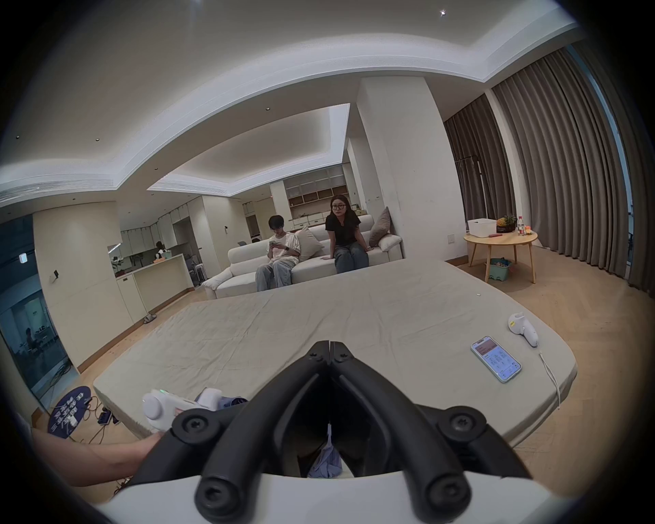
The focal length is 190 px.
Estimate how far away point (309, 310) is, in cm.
85.8
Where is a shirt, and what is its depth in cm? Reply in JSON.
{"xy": [344, 233], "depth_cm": 220.1}
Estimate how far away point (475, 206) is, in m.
2.925
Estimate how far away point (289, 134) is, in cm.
325.2
